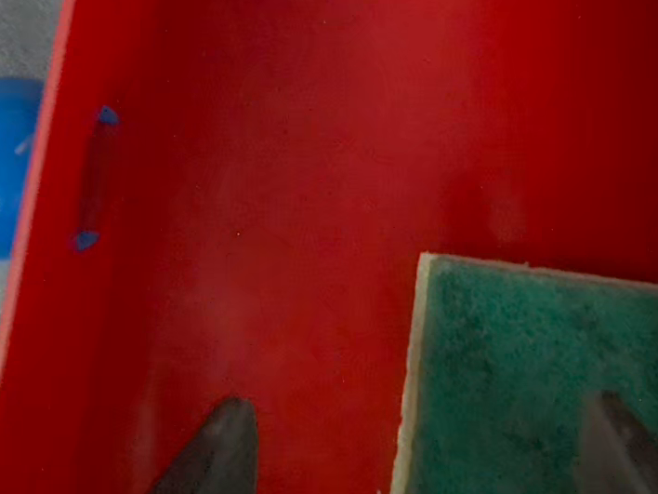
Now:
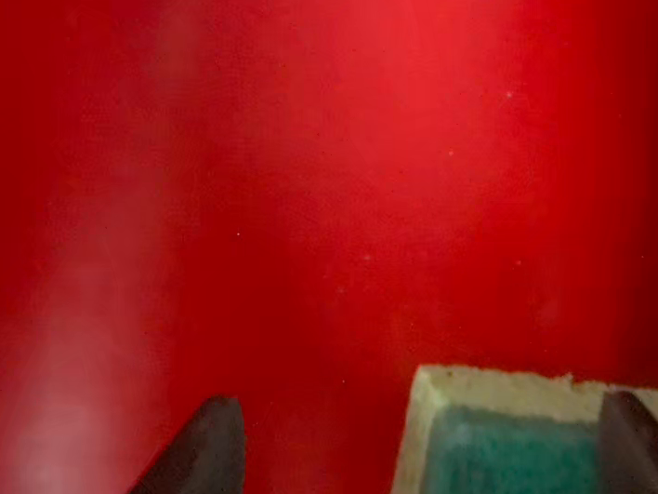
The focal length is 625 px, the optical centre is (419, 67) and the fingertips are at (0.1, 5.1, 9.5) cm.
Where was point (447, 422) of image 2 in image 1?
[438, 263]
